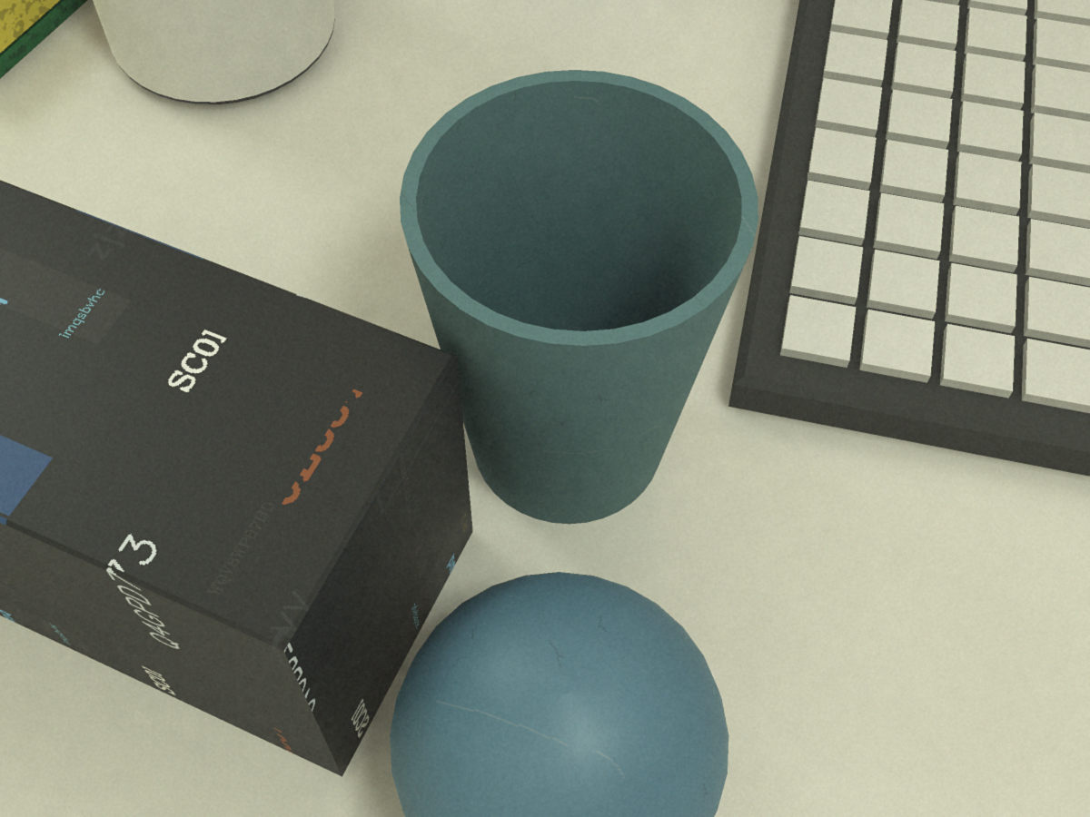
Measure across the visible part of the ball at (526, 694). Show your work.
Physical size ≈ 5.8 cm
Edges: (398, 694), (719, 694)
Size in pixels = 719 − 398 = 321 px
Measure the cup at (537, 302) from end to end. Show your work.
Physical size ≈ 8.9 cm
Edges: (473, 454), (634, 77)
Size in pixels = √((634 − 473)² + (454 − 77)²) = 410 px
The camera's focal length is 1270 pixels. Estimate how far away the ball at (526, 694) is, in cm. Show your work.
Distance from the camera = focal length × physical size / size in pixels = 1270 × 5.8 / 321 = 22.9 cm
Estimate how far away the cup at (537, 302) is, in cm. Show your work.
Distance from the camera = focal length × physical size / size in pixels = 1270 × 8.9 / 410 = 27.6 cm
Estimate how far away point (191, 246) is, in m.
0.338
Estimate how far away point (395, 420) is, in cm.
22.3
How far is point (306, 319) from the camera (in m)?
0.235
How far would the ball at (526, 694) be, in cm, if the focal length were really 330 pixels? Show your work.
Distance from the camera = focal length × physical size / size in pixels = 330 × 5.8 / 321 = 6.0 cm
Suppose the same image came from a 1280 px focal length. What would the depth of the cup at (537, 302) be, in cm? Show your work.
Distance from the camera = focal length × physical size / size in pixels = 1280 × 8.9 / 410 = 27.8 cm
